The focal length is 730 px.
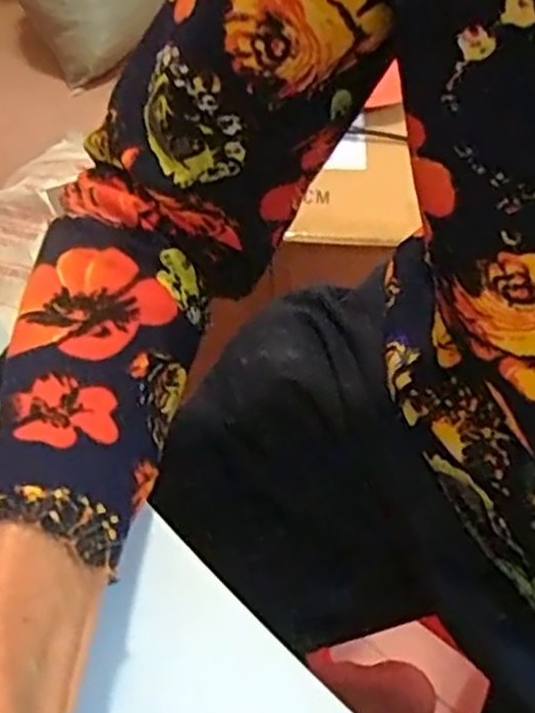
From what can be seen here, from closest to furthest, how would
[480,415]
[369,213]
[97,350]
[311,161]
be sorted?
[97,350]
[311,161]
[480,415]
[369,213]

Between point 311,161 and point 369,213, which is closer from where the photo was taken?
point 311,161

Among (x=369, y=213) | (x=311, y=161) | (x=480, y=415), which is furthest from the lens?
(x=369, y=213)

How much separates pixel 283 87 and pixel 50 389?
138 mm

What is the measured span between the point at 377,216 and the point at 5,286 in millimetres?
600

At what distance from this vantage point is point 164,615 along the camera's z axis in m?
0.262

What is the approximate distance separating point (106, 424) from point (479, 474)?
0.179 meters

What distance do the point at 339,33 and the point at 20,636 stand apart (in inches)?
8.52

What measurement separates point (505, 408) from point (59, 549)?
179mm

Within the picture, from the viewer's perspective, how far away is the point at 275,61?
0.830ft

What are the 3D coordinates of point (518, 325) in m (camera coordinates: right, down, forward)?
(0.093, -0.013, 0.284)

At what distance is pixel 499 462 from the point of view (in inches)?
13.53

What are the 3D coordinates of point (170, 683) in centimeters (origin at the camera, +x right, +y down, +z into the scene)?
(-3.2, 10.2, 25.1)

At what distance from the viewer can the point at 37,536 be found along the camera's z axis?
0.223 metres

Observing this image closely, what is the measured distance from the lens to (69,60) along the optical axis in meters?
1.594

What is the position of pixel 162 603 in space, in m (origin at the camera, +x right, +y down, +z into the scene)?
(-0.036, 0.082, 0.264)

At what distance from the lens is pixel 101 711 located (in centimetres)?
24.6

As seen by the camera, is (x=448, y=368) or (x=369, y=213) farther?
(x=369, y=213)

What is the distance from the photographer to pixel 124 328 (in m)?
0.274

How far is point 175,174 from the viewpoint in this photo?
11.15 inches

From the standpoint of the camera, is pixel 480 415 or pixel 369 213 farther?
pixel 369 213

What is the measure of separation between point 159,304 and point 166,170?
2.13 inches

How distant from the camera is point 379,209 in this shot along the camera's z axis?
0.698 m
